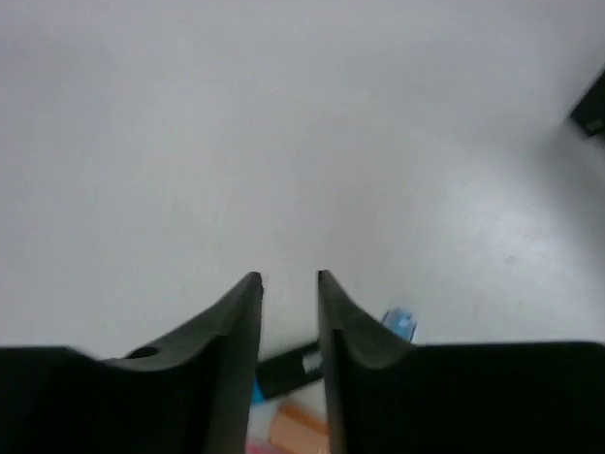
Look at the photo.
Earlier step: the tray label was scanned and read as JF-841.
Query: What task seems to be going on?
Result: The gripper seems to be reaching for one of the small coloured objects on the pale surface.
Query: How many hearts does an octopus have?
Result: Three hearts
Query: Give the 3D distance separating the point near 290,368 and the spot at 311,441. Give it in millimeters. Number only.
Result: 47
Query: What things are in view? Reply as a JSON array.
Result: ["black gripper fingers", "black and blue object", "small light blue object", "orange object", "pink object", "dark object at the right edge", "pale surface"]
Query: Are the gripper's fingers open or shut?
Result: Partly open
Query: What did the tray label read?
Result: The tray label read JF-841.
